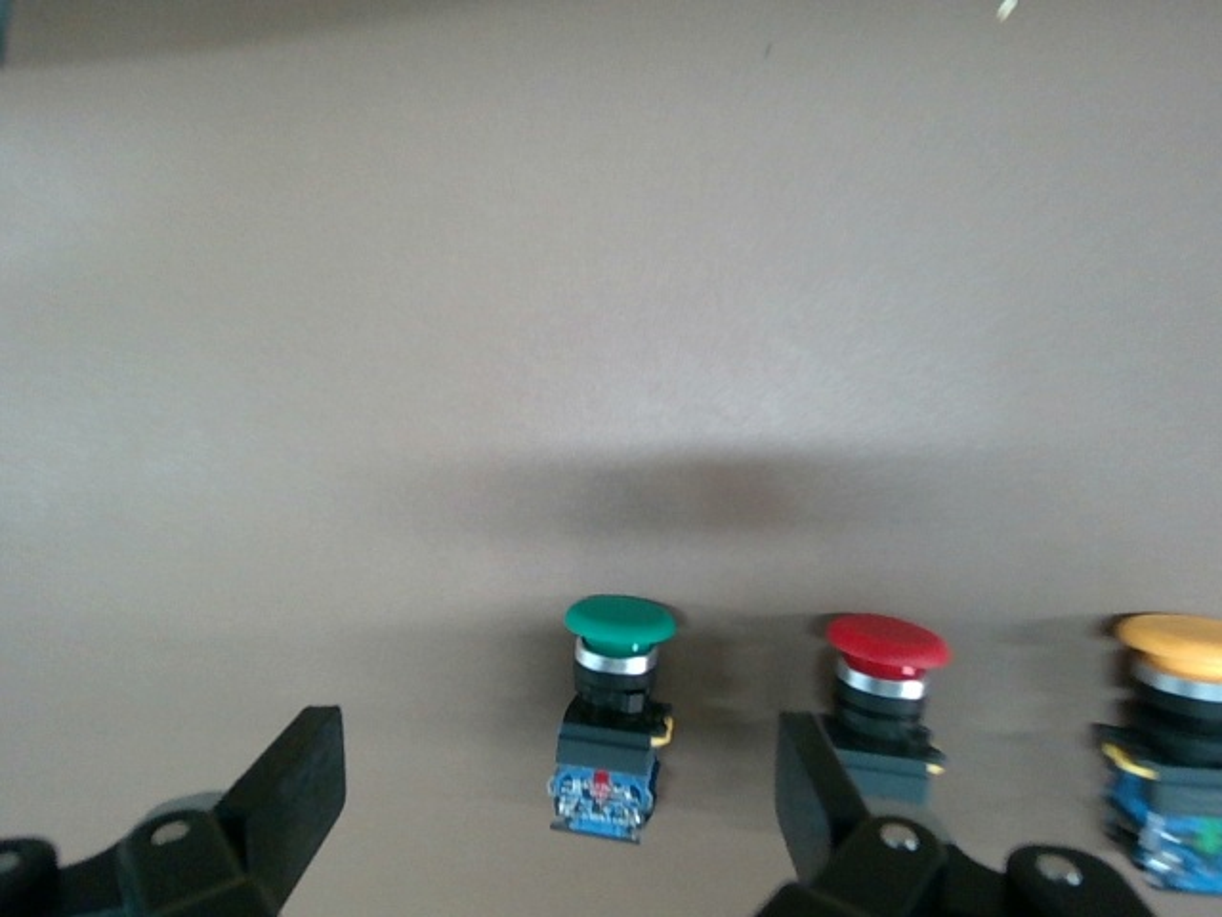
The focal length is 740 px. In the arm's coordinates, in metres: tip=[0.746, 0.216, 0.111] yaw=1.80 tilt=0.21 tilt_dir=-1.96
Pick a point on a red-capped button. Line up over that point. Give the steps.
Red-capped button: at (884, 692)
Going straight down, the gripper lands at: (624, 642)
Error right in the picture ≈ 0.084 m
Error up in the picture ≈ -0.015 m
Picture right, in the arm's axes = (cos(yaw), sin(yaw)) = (cos(1.80), sin(1.80)) = (-0.227, 0.974)
Picture up, in the arm's axes = (-sin(yaw), cos(yaw)) = (-0.974, -0.227)
Move = error right · picture right + error up · picture up = 0.084 · (-0.227, 0.974) + (-0.015) · (-0.974, -0.227) = (-0.004, 0.085) m
Target = tip + move = (0.746, 0.216) + (-0.004, 0.085) = (0.742, 0.301) m
Distance to move = √((-0.004)² + 0.085²) = 0.085 m
Already lined up (within 0.02 m)? 0.085 ≥ 0.02, so no
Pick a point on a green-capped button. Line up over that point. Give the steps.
Green-capped button: at (619, 711)
Going straight down, the gripper lands at: (624, 642)
Error right in the picture ≈ -0.004 m
Error up in the picture ≈ -0.026 m
Picture right, in the arm's axes = (cos(yaw), sin(yaw)) = (cos(1.80), sin(1.80)) = (-0.227, 0.974)
Picture up, in the arm's axes = (-sin(yaw), cos(yaw)) = (-0.974, -0.227)
Move = error right · picture right + error up · picture up = -0.004 · (-0.227, 0.974) + (-0.026) · (-0.974, -0.227) = (0.026, 0.002) m
Target = tip + move = (0.746, 0.216) + (0.026, 0.002) = (0.772, 0.218) m
Distance to move = √(0.026² + 0.002²) = 0.026 m
Already lined up (within 0.02 m)? 0.026 ≥ 0.02, so no
